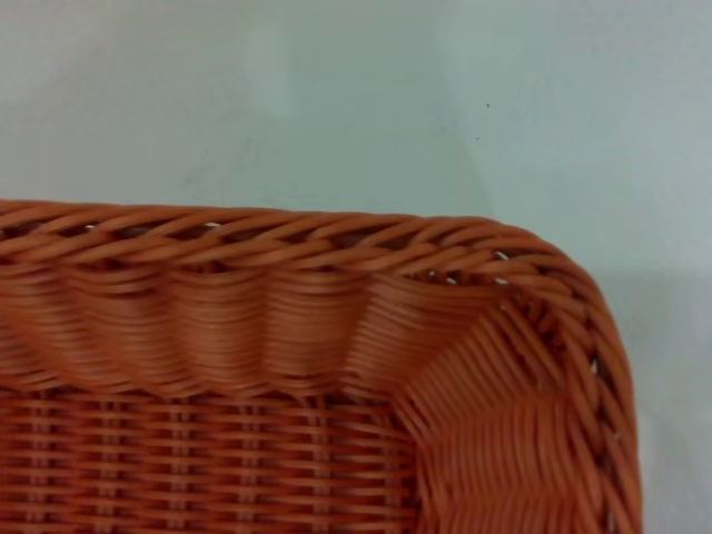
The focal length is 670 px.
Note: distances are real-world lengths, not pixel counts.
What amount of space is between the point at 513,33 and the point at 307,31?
0.253 ft

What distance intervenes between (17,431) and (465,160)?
0.563ft

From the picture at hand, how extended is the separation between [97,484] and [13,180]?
104 mm

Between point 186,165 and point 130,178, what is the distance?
0.75 inches

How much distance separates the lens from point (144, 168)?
233mm

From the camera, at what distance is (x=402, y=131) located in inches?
9.53

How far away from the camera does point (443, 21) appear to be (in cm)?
25.3

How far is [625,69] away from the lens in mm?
257

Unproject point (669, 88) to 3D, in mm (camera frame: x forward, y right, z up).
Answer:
(257, 116, 68)

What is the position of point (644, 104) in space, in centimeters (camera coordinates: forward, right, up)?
(25.4, 10.5, 6.2)

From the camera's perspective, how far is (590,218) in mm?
242

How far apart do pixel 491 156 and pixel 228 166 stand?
0.094 meters

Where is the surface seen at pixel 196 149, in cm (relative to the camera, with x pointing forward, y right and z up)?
(23.6, -5.8, 4.2)

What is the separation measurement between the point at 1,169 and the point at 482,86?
0.170 meters

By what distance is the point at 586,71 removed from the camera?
255 mm

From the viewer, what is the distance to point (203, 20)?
24.5 centimetres

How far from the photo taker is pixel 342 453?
0.214m

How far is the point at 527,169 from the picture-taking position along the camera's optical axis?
0.799 feet
